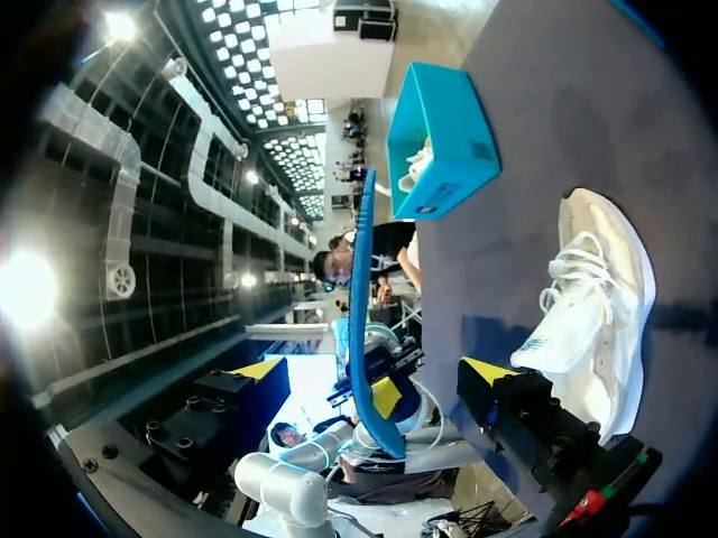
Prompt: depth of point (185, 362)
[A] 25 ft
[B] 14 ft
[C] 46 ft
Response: [B] 14 ft

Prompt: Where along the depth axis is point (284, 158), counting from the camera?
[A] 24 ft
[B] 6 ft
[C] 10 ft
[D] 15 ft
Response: [A] 24 ft

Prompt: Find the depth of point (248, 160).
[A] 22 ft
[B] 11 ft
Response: [A] 22 ft

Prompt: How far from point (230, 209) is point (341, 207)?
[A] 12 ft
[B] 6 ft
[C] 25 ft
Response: [A] 12 ft

